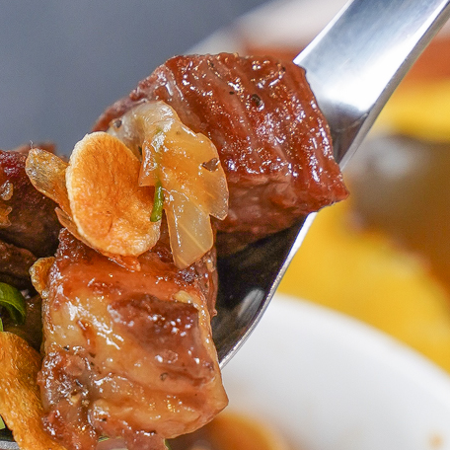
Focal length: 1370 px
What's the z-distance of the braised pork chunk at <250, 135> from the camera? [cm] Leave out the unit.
16.3
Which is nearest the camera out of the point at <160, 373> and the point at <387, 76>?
point at <160, 373>
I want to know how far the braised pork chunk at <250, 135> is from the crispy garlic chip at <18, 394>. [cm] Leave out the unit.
4.1
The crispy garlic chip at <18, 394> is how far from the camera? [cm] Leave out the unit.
15.5
